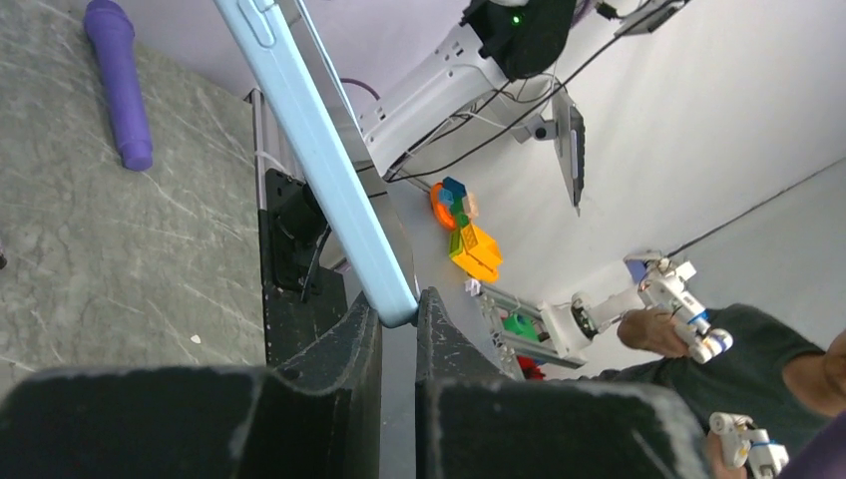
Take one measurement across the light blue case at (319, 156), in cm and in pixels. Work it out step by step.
Real span ≈ 1.2 cm
Opposite edges: (302, 165), (342, 145)
Span in the image = √((342 − 302)² + (165 − 145)²) = 45 px
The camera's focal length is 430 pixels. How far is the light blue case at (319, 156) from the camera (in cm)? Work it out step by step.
Depth = focal length × real span / span in the image = 430 × 1.2 / 45 = 11.5 cm
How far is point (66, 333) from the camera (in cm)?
32.6
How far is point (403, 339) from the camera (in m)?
0.09
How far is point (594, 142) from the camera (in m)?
1.36
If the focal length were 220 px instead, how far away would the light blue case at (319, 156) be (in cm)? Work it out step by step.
Depth = focal length × real span / span in the image = 220 × 1.2 / 45 = 5.9 cm
